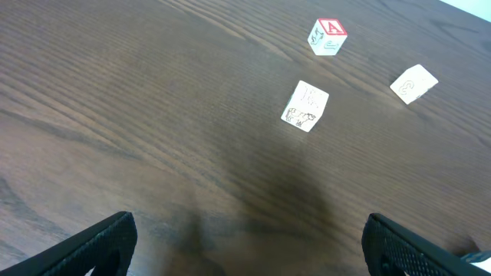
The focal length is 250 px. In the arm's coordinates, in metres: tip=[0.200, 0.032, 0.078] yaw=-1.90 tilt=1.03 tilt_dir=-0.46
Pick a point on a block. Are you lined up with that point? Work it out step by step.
Block: pixel (305, 106)
Going straight down, the gripper lands at: (216, 255)
Offset right in the picture: about 0.065 m
Offset up in the picture: about 0.118 m
Picture right, in the arm's axes = (cos(yaw), sin(yaw)) = (cos(-1.90), sin(-1.90)) = (-0.323, -0.946)
Picture up, in the arm's axes = (-sin(yaw), cos(yaw)) = (0.946, -0.323)
Move = offset right * picture right + offset up * picture up = 0.065 * (-0.323, -0.946) + 0.118 * (0.946, -0.323) = (0.091, -0.100) m
New position = tip + move = (0.200, 0.032) + (0.091, -0.100) = (0.291, -0.068) m
Distance to move = sqrt(0.091^2 + (-0.100)^2) = 0.135 m
Lined up (within 0.02 m)? 0.135 >= 0.02, so no
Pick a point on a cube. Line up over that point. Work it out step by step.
Cube: pixel (416, 80)
Going straight down, the gripper lands at: (216, 255)
Offset right in the picture: about 0.209 m
Offset up in the picture: about 0.183 m
Picture right, in the arm's axes = (cos(yaw), sin(yaw)) = (cos(-1.90), sin(-1.90)) = (-0.323, -0.946)
Picture up, in the arm's axes = (-sin(yaw), cos(yaw)) = (0.946, -0.323)
Move = offset right * picture right + offset up * picture up = 0.209 * (-0.323, -0.946) + 0.183 * (0.946, -0.323) = (0.106, -0.257) m
New position = tip + move = (0.200, 0.032) + (0.106, -0.257) = (0.306, -0.225) m
Distance to move = sqrt(0.106^2 + (-0.257)^2) = 0.278 m
Lined up to begin with (within 0.02 m)? 0.278 >= 0.02, so no
